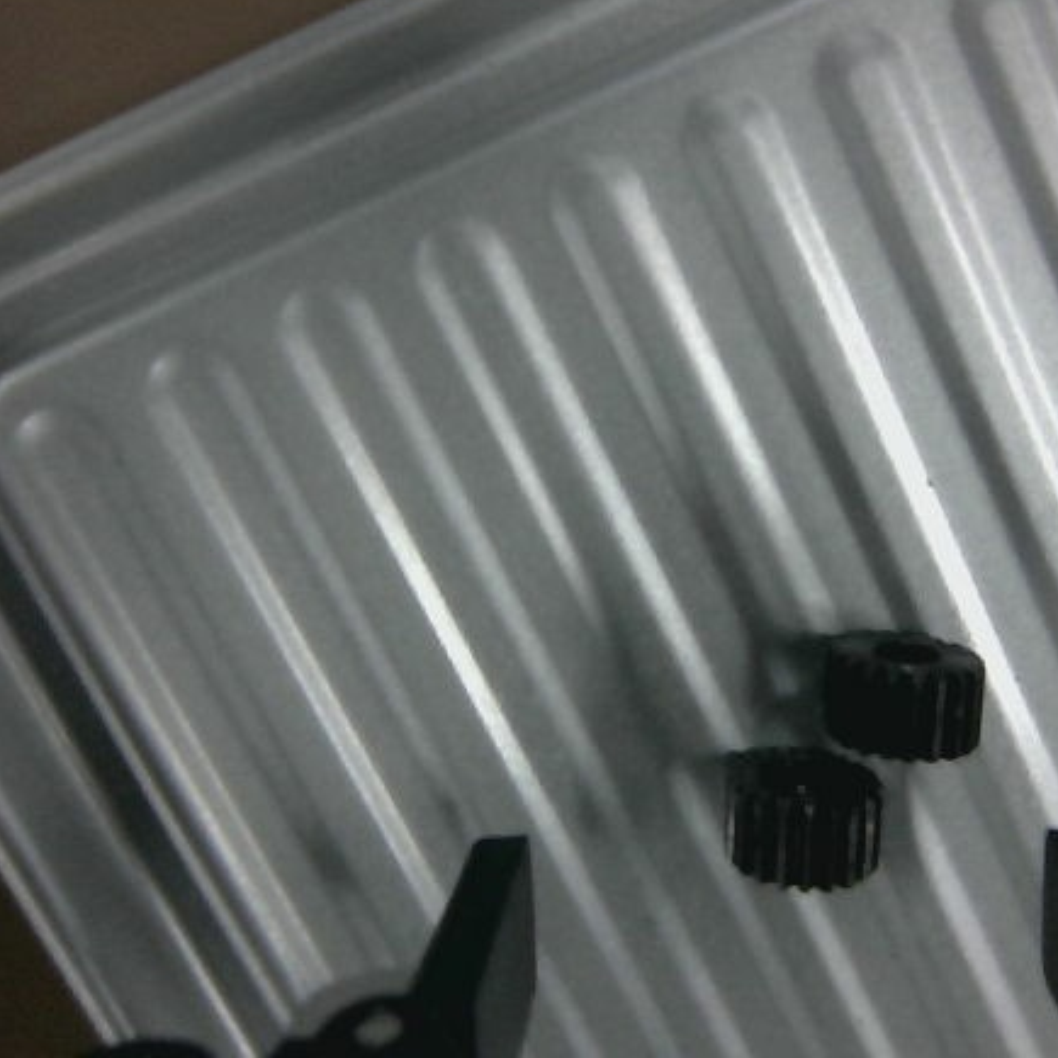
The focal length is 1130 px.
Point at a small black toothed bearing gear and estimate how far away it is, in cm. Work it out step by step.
Pixel: (903, 691)
Opposite edges: (823, 696), (981, 696)
Size in pixels = 981 - 823 = 158 px
Actual size ~ 2.1 cm
Depth = focal length * actual size / size in pixels = 1130 * 2.1 / 158 = 15.0 cm
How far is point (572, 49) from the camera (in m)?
0.155
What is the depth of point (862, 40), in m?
0.157
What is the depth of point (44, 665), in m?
0.160
